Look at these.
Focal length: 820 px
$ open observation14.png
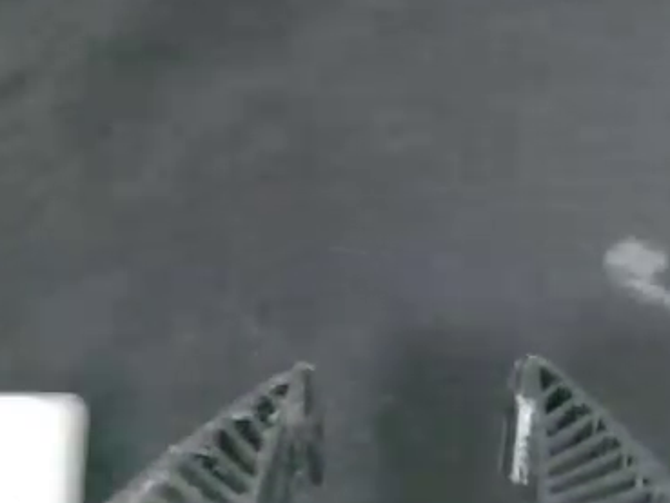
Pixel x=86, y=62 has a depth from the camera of 160 millimeters.
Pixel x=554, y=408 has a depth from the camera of 117 millimeters.
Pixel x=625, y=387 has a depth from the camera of 143 millimeters.
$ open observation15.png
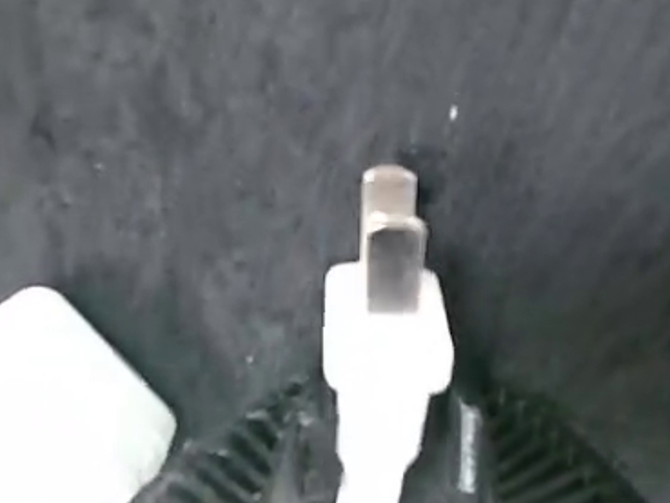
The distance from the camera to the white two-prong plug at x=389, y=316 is 101 millimeters.
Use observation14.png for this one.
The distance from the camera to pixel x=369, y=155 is 154 millimeters.
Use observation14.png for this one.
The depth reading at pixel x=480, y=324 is 147 millimeters.
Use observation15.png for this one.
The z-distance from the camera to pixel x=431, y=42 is 95 millimeters.
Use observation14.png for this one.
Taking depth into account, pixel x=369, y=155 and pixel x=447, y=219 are 19 millimeters apart.
